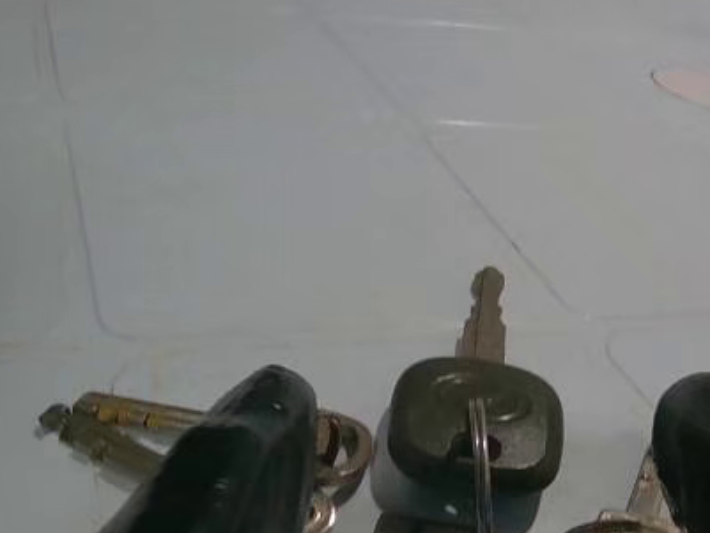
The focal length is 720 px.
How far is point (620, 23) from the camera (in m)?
0.389
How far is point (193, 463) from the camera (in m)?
0.071
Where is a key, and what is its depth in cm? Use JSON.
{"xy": [436, 388], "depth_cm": 13.3}
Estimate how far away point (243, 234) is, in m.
0.179
